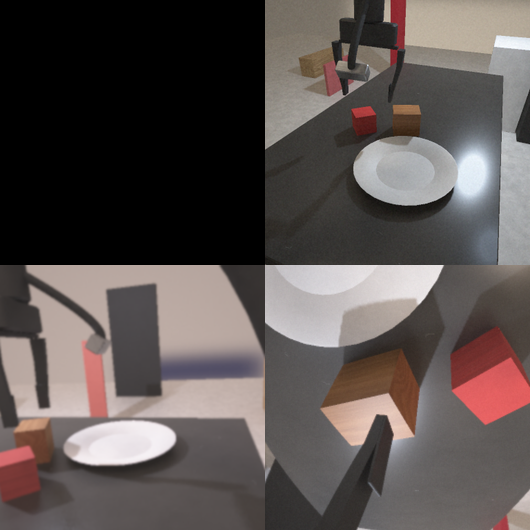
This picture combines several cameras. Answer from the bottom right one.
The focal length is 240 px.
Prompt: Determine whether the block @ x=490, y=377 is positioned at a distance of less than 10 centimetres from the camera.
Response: Nope.

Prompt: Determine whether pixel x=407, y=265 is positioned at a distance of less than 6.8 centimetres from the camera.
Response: Nope.

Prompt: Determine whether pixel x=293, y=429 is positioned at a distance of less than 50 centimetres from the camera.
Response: Yep.

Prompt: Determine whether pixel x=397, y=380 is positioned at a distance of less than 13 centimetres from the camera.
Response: Nope.

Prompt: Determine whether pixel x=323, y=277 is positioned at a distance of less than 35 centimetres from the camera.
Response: Yep.

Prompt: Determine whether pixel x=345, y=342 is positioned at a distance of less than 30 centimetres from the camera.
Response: Yep.

